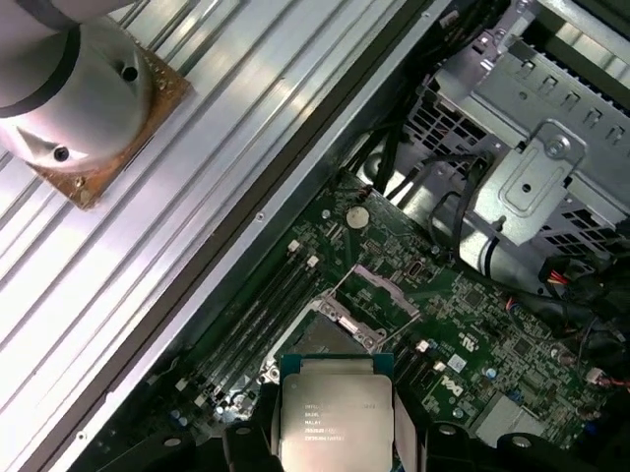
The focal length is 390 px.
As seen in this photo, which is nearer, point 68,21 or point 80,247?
point 68,21

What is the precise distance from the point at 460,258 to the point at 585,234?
9.3cm

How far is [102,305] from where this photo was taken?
1.190 feet

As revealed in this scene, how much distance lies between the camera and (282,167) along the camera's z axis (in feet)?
0.64

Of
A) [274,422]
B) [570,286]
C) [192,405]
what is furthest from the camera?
[192,405]

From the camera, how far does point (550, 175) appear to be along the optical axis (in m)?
0.26

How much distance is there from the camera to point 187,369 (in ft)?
1.09

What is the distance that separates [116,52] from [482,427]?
0.45 m

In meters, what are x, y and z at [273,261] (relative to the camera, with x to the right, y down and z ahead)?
(-0.037, 0.018, 0.339)

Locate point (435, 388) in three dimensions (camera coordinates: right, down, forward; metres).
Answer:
(0.103, 0.127, 0.332)

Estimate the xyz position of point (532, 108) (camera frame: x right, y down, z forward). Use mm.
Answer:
(150, -92, 268)

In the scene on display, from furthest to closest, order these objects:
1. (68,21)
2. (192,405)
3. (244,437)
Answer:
(192,405) → (68,21) → (244,437)

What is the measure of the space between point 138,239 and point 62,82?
0.15 meters

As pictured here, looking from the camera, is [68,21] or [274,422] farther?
[68,21]

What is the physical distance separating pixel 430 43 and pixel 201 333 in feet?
0.95

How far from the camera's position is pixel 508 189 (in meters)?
0.26

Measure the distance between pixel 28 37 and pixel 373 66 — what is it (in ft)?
0.71

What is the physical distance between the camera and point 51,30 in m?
0.24

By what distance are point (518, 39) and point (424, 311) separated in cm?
22.0

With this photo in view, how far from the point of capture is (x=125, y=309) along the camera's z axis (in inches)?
14.26

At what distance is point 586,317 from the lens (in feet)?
1.07

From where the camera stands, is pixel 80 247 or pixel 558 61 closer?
pixel 558 61

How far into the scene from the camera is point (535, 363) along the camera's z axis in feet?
1.09
